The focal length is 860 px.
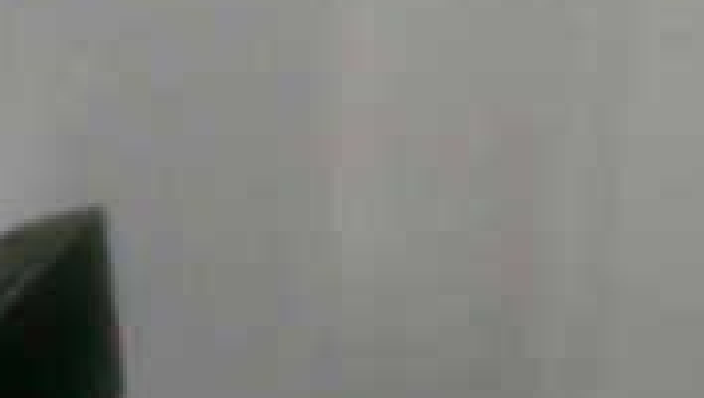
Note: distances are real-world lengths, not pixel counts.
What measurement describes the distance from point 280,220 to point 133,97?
0.04 m

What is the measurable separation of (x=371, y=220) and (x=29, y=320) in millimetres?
93

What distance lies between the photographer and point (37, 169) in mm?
171

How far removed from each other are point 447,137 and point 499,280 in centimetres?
3.0

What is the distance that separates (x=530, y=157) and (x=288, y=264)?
0.05m

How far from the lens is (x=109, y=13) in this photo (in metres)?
0.16

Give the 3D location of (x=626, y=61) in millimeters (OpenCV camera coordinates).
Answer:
(51, -25, 160)

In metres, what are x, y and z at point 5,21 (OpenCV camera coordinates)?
(-0.066, -0.034, 0.166)

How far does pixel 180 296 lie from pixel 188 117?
0.04 meters

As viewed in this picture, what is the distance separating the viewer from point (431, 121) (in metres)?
0.16

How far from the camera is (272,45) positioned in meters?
0.16

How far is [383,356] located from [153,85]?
70 mm

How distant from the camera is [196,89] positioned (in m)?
0.17

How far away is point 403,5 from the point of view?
160 millimetres

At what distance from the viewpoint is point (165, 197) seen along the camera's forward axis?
0.17 m

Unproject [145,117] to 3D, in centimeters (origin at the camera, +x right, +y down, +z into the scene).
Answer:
(-4.0, -1.6, 16.8)

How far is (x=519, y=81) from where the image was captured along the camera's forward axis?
16.2 cm

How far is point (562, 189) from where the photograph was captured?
6.52 inches
